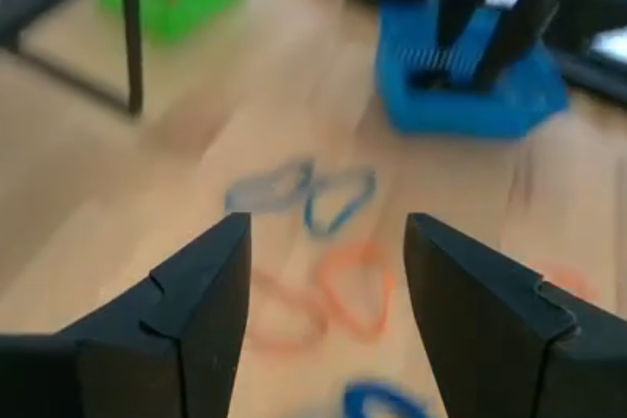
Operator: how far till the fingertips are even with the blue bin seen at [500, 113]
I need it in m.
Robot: 0.31 metres.
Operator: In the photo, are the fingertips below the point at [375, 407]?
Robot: No.
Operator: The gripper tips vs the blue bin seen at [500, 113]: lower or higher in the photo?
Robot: Lower.
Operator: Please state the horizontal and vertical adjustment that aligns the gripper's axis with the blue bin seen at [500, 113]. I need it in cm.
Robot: 17 centimetres to the right, 6 centimetres down.
